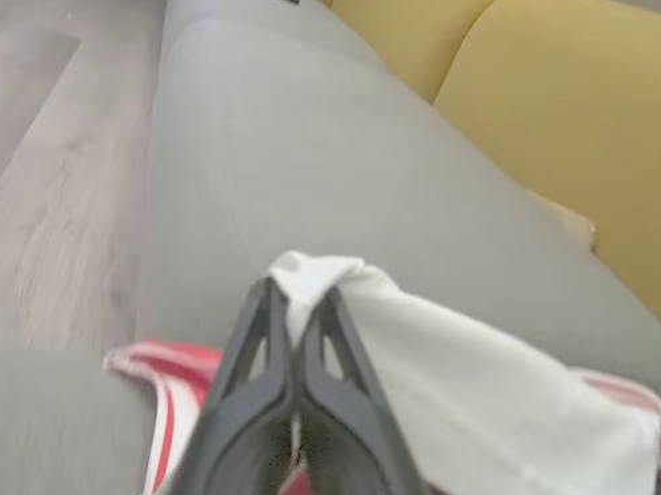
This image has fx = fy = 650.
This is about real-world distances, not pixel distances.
Q1. how far between the spot at [123, 313] and the spot at [20, 81]
Reply in plain English.
A1. Estimated: 0.93m.

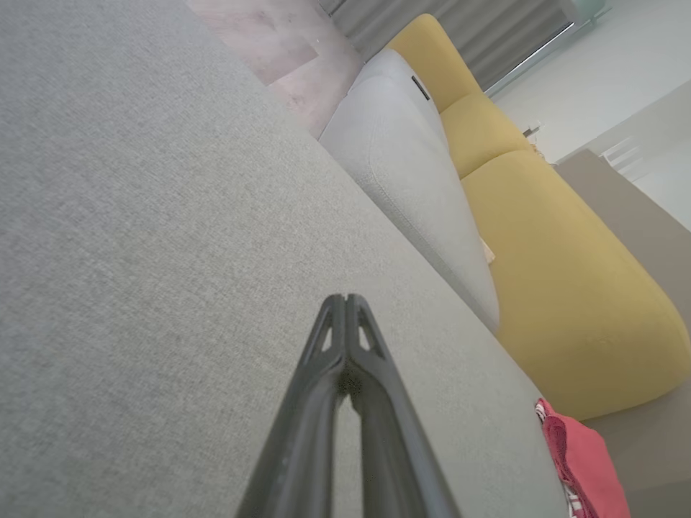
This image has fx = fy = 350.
Q2. how far between the spot at [506, 32] and the spot at [580, 287]
Reply in plain English.
A2. Estimated: 3.28m.

